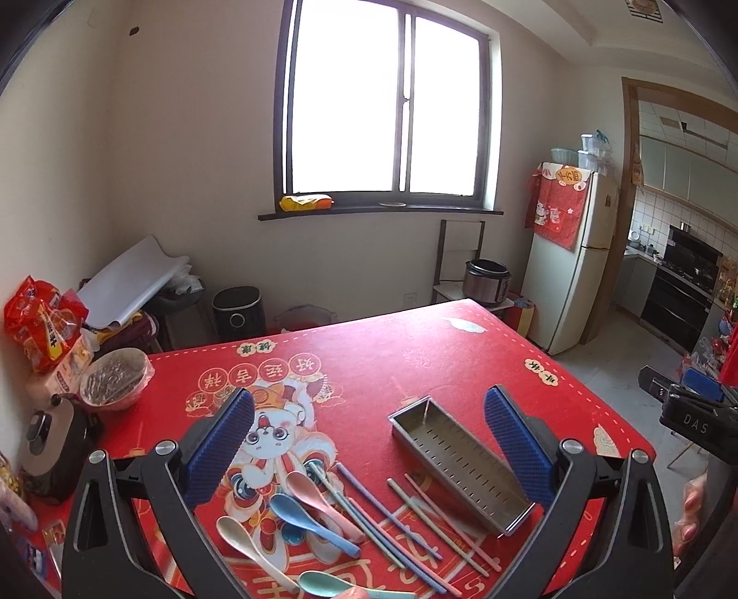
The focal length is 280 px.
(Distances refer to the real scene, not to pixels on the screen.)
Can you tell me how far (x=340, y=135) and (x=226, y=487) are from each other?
153.1 centimetres

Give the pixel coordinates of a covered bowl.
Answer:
[116,378]

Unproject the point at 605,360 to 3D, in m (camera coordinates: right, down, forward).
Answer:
(1.976, 0.443, 1.705)

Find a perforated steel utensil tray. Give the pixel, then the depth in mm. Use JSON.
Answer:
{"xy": [457, 456], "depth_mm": 417}

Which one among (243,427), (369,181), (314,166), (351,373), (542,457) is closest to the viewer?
(542,457)

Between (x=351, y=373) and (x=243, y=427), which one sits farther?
(x=351, y=373)

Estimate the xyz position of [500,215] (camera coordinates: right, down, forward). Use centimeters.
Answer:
(93.5, -63.9, 176.5)

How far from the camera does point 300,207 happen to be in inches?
49.78

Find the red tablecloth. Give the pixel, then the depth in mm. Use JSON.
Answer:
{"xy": [369, 359], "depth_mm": 653}

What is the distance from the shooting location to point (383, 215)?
1454 millimetres

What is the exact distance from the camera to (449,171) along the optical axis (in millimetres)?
1659

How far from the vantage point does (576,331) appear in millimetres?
1783

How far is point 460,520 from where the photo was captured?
1.019ft

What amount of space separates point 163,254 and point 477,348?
52.97 inches

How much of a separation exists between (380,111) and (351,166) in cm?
37.1

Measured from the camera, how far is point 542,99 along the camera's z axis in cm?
145.7

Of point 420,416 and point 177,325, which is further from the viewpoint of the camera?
point 177,325

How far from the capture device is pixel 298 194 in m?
1.35

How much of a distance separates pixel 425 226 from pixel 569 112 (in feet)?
5.83

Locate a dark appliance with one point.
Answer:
(51,442)

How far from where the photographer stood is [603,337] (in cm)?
200.1
